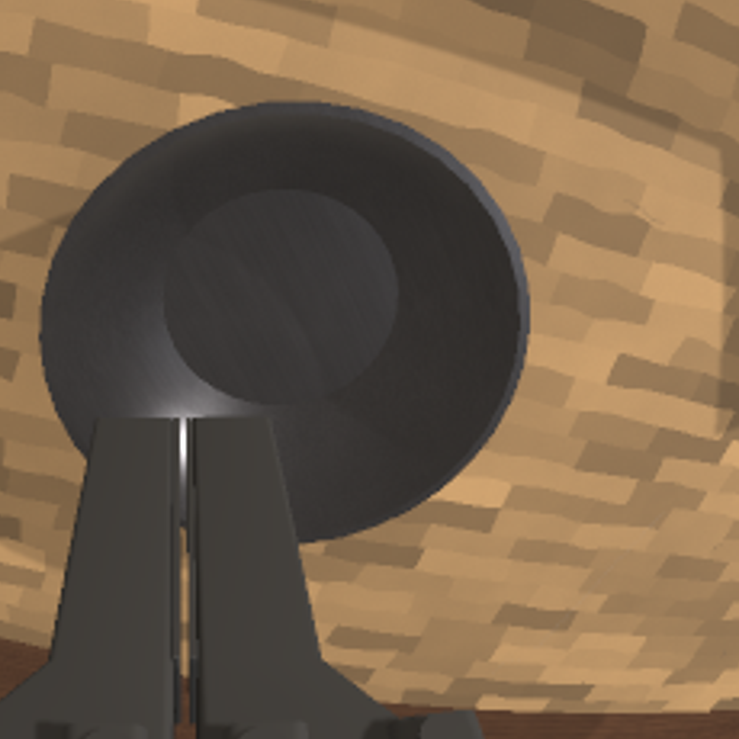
Query: Pick the nearer of the bowl at (297, 303) and pixel (223, 36).
Result: pixel (223, 36)
Query: Looking at this photo, what's the depth of pixel (563, 355)?
Result: around 26.7 centimetres
Query: Relative to the camera, is pixel (24, 541) farther off than pixel (563, 53)? (yes/no)
Result: yes
Query: What's the depth of pixel (489, 249) in this frame?
Result: around 21.2 centimetres
